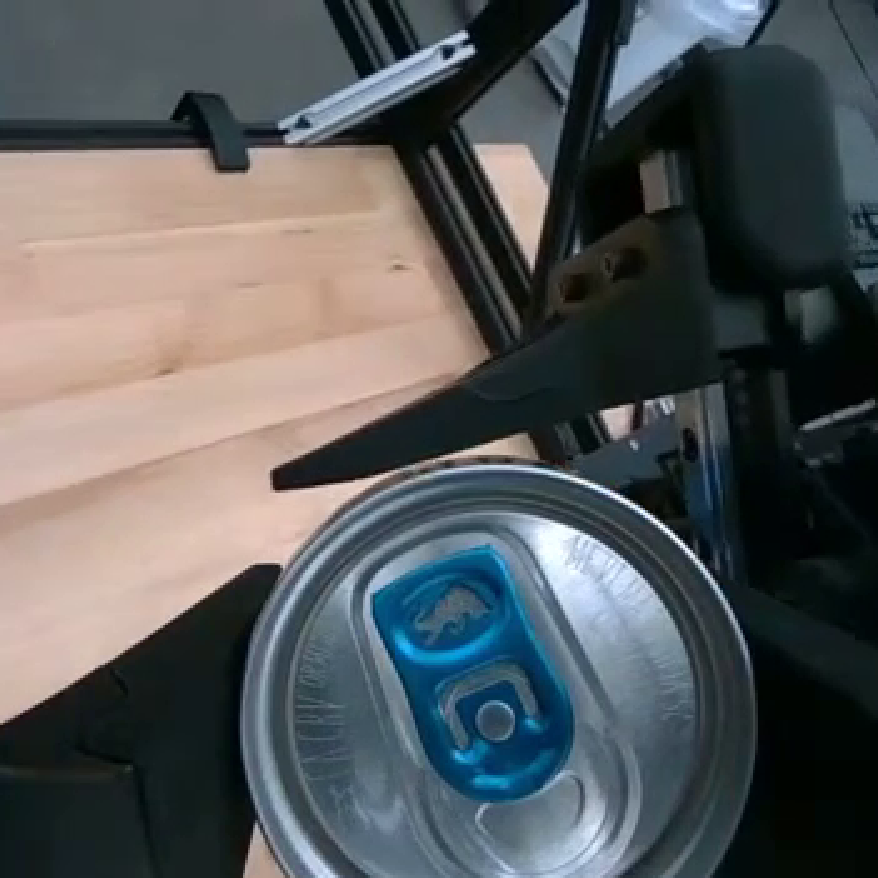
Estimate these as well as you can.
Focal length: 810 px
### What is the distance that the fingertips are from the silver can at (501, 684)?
about 0.031 meters

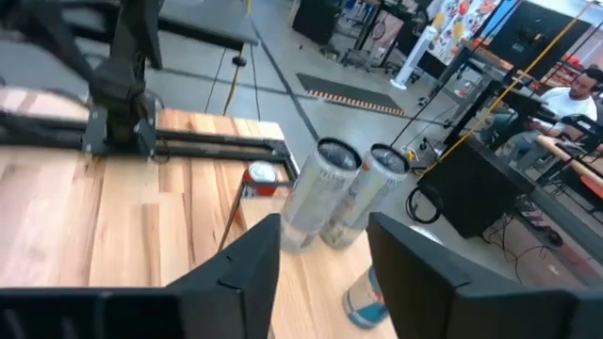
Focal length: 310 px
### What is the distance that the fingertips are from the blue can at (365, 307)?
about 0.275 meters

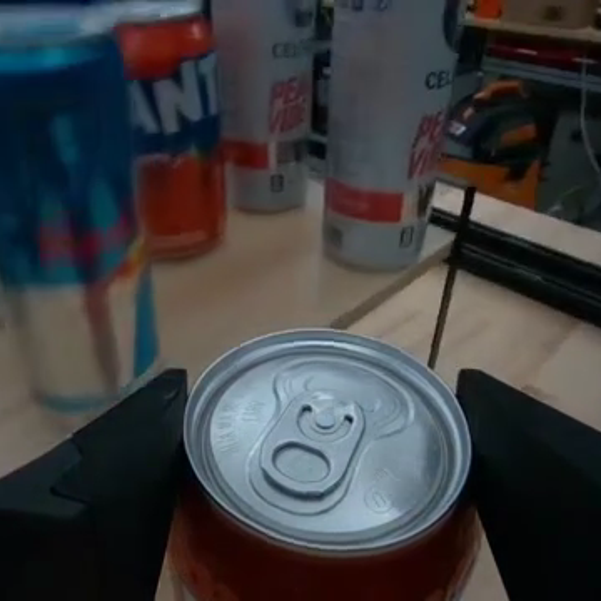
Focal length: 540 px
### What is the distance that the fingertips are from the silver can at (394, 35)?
about 0.172 meters

